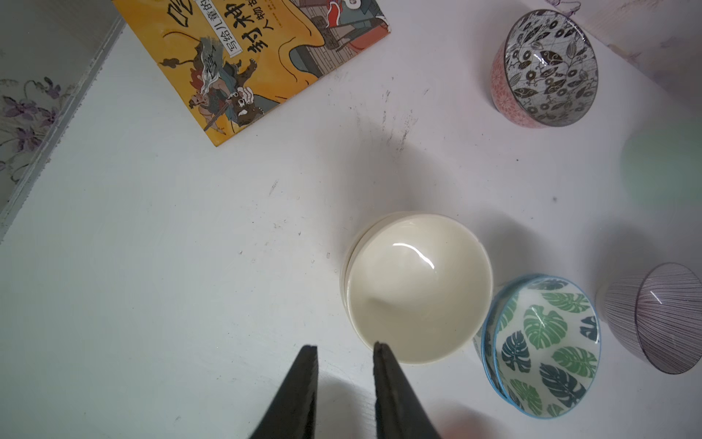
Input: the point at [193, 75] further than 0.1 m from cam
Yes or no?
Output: Yes.
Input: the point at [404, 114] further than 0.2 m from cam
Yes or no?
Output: Yes.
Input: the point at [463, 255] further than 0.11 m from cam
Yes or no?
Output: Yes.
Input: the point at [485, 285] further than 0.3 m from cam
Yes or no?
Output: No.
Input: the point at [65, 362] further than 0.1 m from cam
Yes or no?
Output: Yes.
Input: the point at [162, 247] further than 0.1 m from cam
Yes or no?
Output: Yes.
